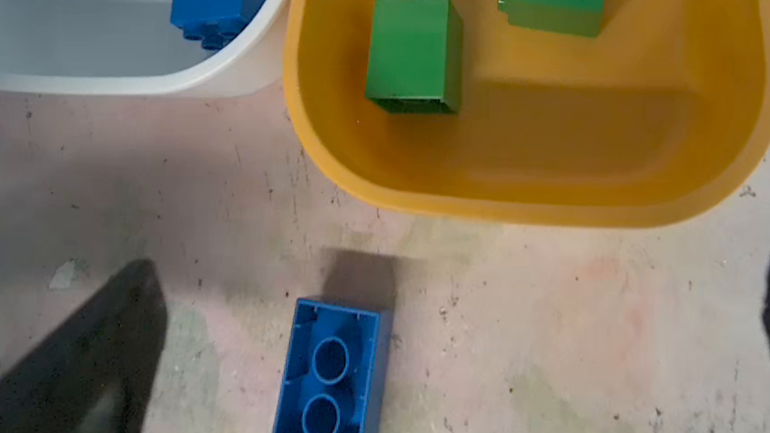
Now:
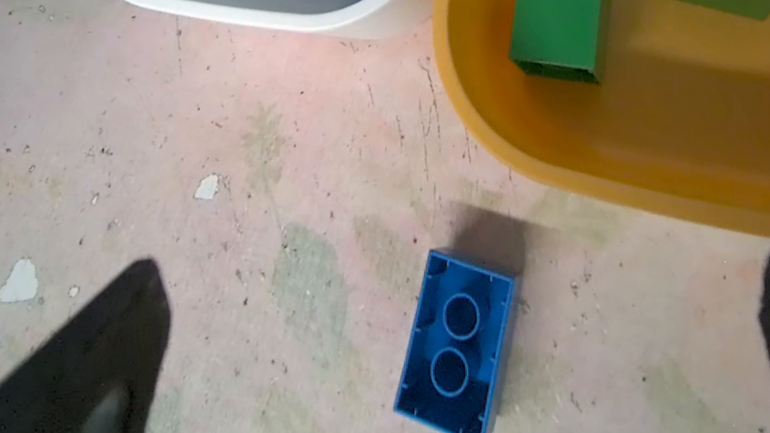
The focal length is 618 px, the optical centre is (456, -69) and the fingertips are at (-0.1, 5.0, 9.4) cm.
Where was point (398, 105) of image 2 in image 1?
[265, 160]
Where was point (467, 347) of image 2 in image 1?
[338, 390]
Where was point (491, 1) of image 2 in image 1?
[347, 44]
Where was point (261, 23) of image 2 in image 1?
[115, 91]
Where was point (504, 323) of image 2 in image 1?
[374, 359]
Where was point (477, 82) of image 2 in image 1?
[332, 124]
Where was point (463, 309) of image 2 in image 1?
[333, 353]
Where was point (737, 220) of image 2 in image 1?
[586, 218]
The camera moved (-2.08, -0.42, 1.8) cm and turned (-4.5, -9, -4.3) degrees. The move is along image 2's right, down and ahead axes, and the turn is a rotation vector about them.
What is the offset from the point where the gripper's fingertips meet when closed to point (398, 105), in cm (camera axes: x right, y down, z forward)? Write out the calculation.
Same point in image 1: (265, 160)
Lens distortion: small
Without the rotation = (265, 160) rotated by (4.5, 9, 4.3) degrees = (357, 89)
Parallax in x = 357 - 398 = -41 px
Pixels from centre = 357 - 456 = -99 px
Depth = (focal length * move right - pixels from centre * move ahead) / parallax = (618 * (-2.08) - (-99) * 1.8) / (-41) = (-1285.44 - (-178.2)) / (-41) = -1107.24 / (-41) = 27.0 cm
Right of the camera ~ -2.6 cm
Down from the camera ~ 7.1 cm
From the fingertips = (right, down, depth) - fingertips = (-2.6, 7.1, 27.0) - (-0.1, 5.0, 9.4) = (-2.5, 2.1, 17.6) cm
Would the fingertips close on that exact spot? no
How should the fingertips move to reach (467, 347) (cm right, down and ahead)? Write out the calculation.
Same point in image 1: (338, 390)
Lens distortion: small
Without the rotation = (338, 390) rotated by (4.5, 9, 4.3) degrees = (410, 305)
Parallax in x = 410 - 467 = -57 px
Pixels from centre = 410 - 456 = -46 px
Depth = (focal length * move right - pixels from centre * move ahead) / parallax = (618 * (-2.08) - (-46) * 1.8) / (-57) = (-1285.44 - (-82.8)) / (-57) = -1202.64 / (-57) = 21.1 cm
Right of the camera ~ 0.3 cm
Down from the camera ~ 13.2 cm
From the fingertips = (right, down, depth) - fingertips = (0.3, 13.2, 21.1) - (-0.1, 5.0, 9.4) = (0.4, 8.2, 11.7) cm
Would the fingertips close on that exact spot? no
